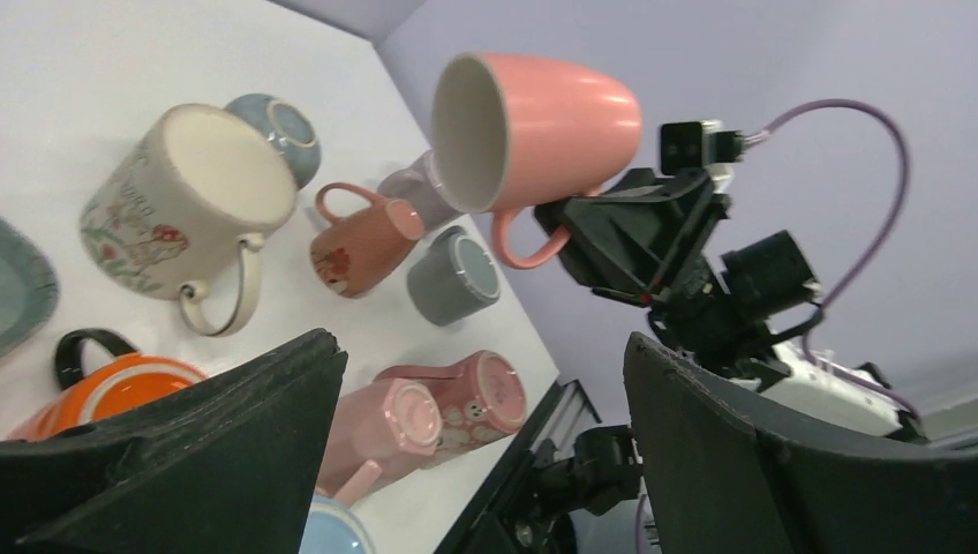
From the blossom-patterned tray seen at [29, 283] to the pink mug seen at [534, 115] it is 32.3 centimetres.
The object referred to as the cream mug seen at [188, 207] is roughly 14.5 centimetres long.
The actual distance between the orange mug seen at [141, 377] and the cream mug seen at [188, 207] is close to 11.2 centimetres.
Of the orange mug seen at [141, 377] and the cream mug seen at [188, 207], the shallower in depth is the orange mug.
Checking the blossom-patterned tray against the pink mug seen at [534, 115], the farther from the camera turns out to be the blossom-patterned tray.
